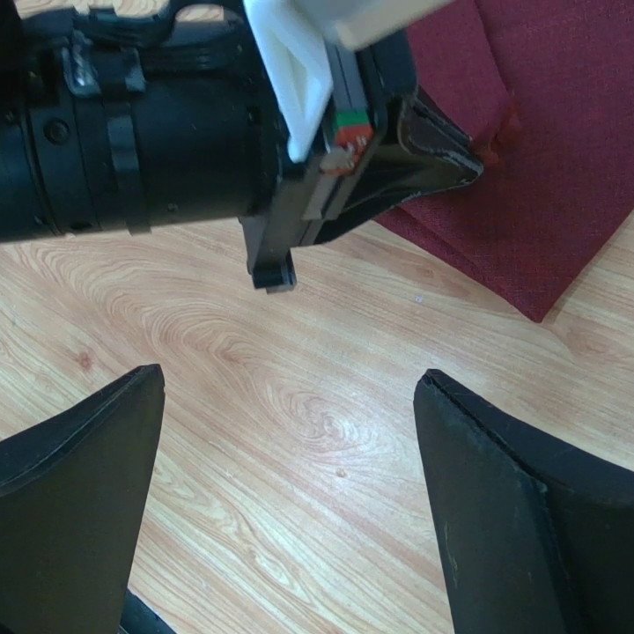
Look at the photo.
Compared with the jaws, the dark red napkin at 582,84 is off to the right.
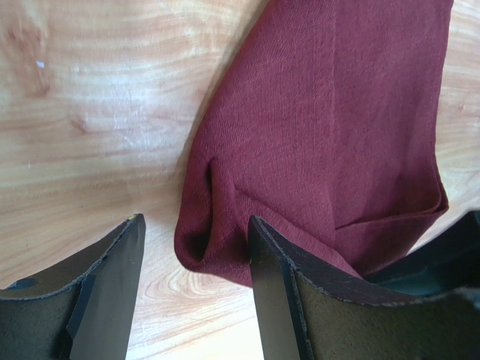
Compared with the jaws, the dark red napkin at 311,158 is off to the right.
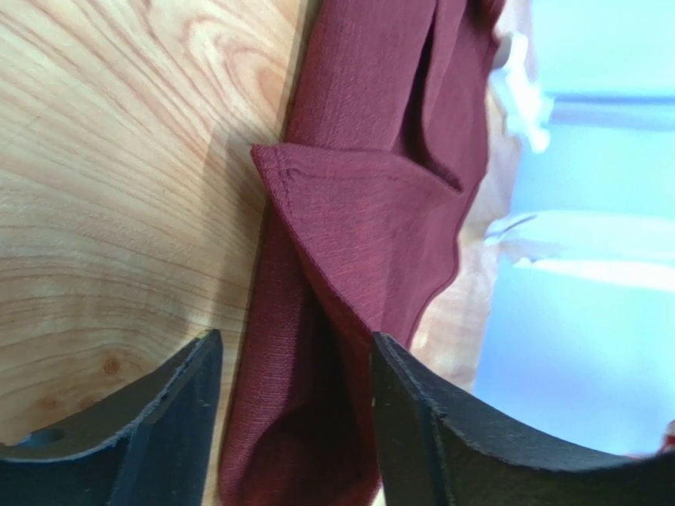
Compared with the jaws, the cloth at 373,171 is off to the right.
